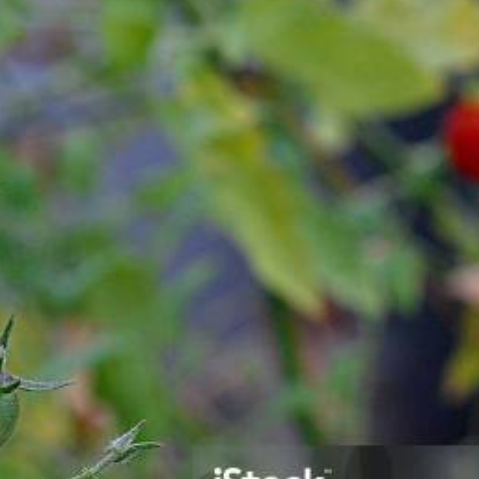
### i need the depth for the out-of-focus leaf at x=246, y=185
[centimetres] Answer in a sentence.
I'd estimate 53.2 centimetres.

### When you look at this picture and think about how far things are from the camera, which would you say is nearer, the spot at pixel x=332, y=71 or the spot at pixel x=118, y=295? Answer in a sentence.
The nearer one is the spot at pixel x=332, y=71.

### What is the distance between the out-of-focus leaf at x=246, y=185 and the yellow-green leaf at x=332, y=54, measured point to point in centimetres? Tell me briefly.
About 4.4 centimetres, straight-line.

